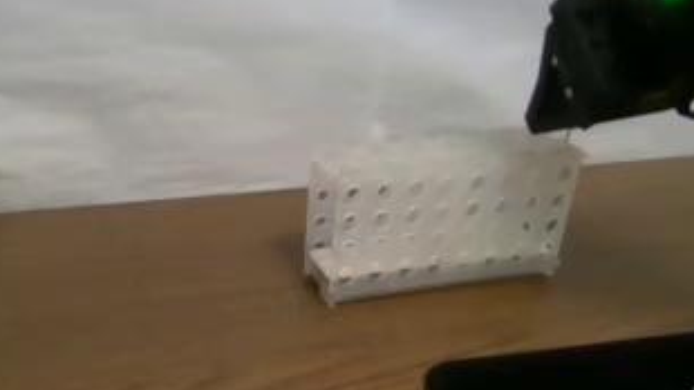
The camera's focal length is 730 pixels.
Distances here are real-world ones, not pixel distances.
- What is the Euclidean distance between the point at (144, 14) and the point at (36, 97)?
- About 10.7 cm.
- What is the Euclidean distance between the point at (477, 191) and the point at (645, 238)?
- About 19.4 cm.
- What is the Euclidean distance between the point at (442, 90) and the point at (645, 160)?
- About 25.2 cm.
